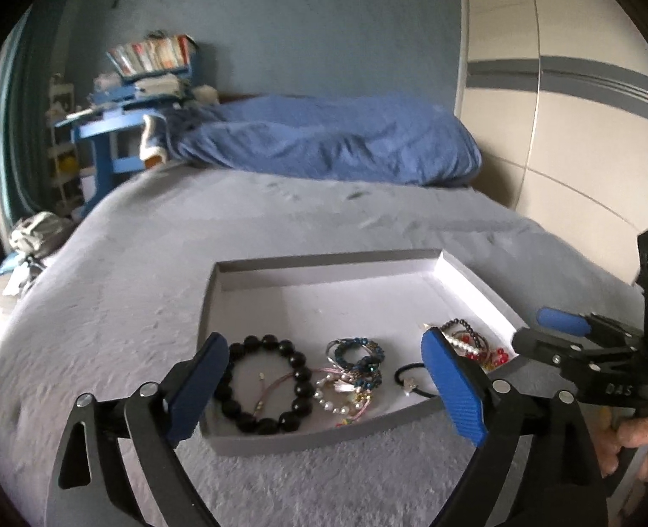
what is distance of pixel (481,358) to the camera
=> 0.202 meters
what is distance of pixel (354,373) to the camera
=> 0.182 meters
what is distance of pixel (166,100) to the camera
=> 0.918 meters
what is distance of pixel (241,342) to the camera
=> 0.215 meters
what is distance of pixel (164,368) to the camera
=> 0.178 meters
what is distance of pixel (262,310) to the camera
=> 0.257 meters
